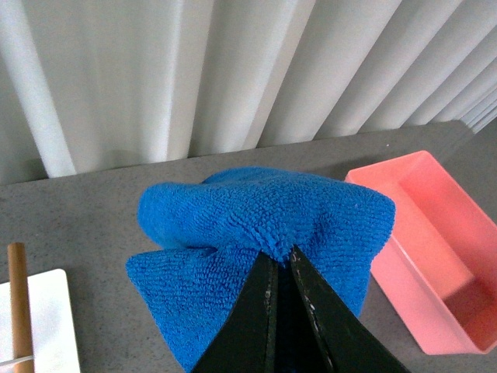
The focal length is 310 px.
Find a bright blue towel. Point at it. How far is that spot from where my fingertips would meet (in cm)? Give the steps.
Where the fingertips would meet: at (275, 257), depth ≈ 10.2 cm
Bright blue towel: at (211, 225), depth ≈ 11.7 cm
Ahead = object depth - fingertip depth = 11.7 - 10.2 = 1.5 cm
Right of the fingertips ≈ -2.3 cm
Down from the fingertips ≈ -0.9 cm
Total distance = √(ahead² + right² + down²) = √(1.5² + (-2.3)² + (-0.9)²) = 2.9 cm
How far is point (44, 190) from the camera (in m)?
0.498
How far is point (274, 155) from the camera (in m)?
0.689
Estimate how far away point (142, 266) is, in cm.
13.1
